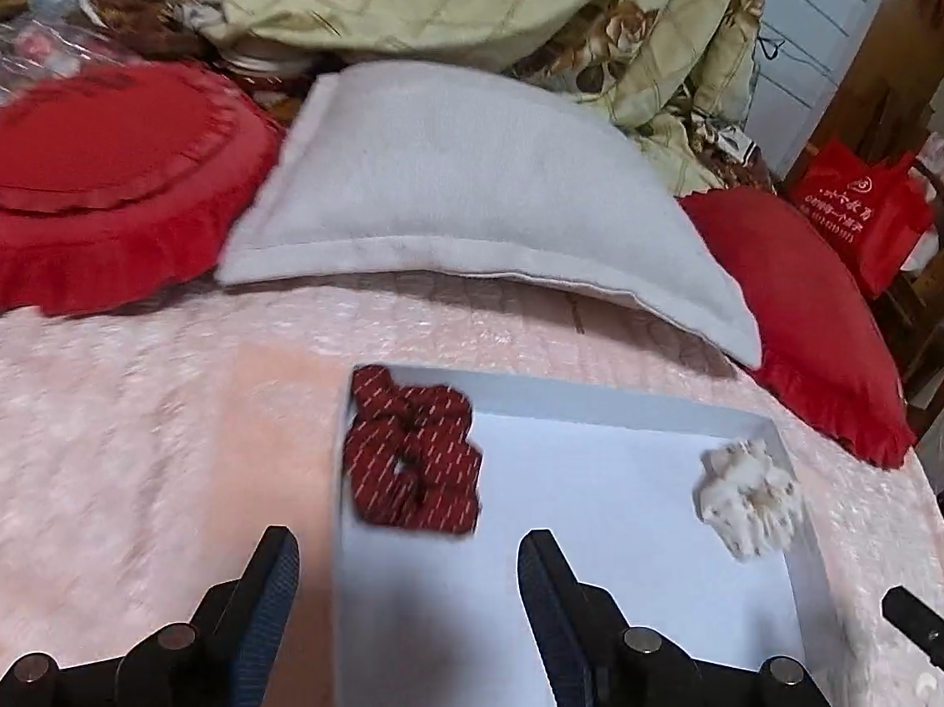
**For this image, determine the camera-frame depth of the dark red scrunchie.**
Close to 26 centimeters.

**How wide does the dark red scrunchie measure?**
7 centimeters

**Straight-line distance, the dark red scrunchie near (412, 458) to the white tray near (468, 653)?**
They're about 10 centimeters apart.

